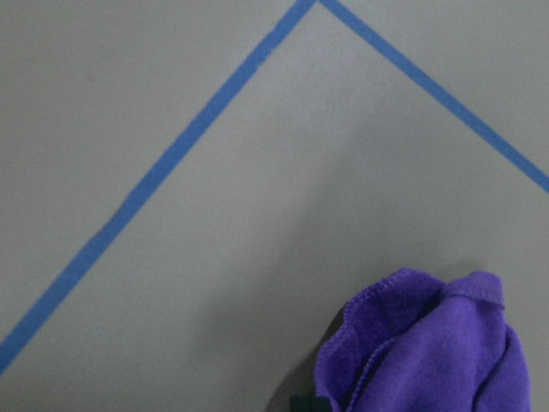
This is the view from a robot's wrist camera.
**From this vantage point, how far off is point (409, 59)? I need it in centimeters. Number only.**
26.9

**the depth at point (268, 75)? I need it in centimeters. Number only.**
24.8

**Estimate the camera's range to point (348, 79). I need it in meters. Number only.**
0.258

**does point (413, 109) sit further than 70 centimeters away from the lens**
No

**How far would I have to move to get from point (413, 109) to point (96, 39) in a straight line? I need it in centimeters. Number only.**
20.1

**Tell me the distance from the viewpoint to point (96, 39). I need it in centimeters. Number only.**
23.1

